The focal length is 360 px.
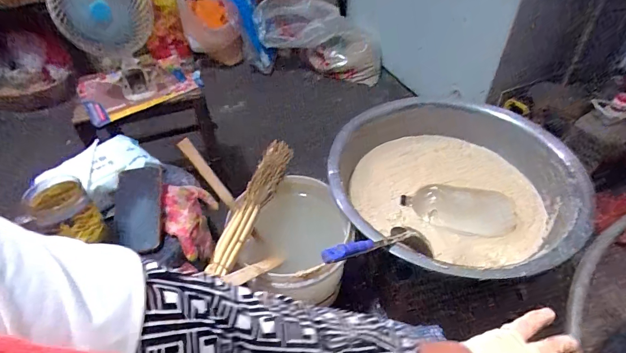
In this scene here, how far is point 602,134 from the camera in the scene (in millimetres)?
1092

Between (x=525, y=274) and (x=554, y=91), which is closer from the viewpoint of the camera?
(x=525, y=274)

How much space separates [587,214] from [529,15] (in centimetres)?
71.7

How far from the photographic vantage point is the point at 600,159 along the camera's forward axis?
111.6 cm

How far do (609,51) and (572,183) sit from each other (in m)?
0.779

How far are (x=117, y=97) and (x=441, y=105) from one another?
2.946ft

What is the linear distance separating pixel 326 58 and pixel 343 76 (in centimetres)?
15.3

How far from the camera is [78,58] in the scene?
5.430 ft

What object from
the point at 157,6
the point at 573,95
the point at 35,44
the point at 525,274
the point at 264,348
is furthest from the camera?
the point at 157,6

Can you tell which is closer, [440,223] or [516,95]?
[440,223]

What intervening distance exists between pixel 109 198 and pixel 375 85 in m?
1.429

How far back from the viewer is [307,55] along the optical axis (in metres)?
1.670

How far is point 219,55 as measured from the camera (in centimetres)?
194.9

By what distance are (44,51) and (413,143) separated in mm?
1838

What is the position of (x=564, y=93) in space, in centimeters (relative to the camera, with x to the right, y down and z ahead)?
(90.3, -29.8, 128.0)

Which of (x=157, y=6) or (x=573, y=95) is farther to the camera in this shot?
(x=157, y=6)

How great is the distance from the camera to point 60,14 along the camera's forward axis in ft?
2.802

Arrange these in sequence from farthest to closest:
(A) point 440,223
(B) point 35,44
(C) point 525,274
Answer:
(B) point 35,44
(A) point 440,223
(C) point 525,274

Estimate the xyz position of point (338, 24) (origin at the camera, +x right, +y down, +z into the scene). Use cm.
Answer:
(12.1, -71.2, 167.0)

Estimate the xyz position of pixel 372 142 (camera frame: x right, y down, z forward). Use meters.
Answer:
(0.170, -0.097, 1.027)

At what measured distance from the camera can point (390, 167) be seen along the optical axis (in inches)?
36.84

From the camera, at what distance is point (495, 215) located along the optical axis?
2.639 ft

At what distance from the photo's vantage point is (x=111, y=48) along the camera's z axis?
3.487 ft
